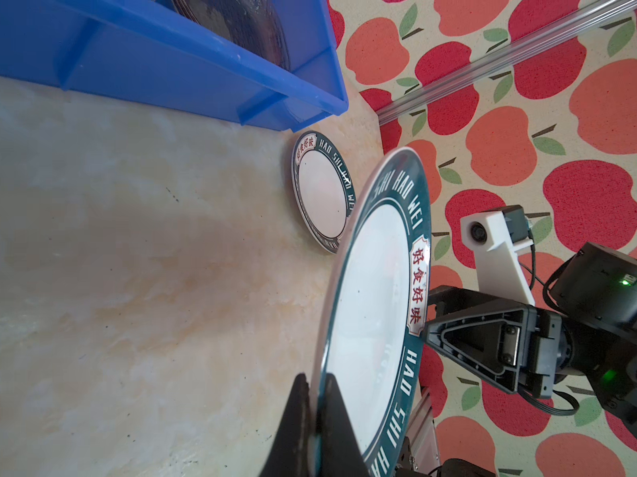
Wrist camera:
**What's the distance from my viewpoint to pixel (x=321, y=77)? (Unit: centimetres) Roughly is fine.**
roughly 33 cm

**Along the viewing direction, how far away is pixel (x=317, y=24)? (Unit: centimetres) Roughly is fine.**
roughly 33 cm

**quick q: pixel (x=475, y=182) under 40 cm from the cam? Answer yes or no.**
no

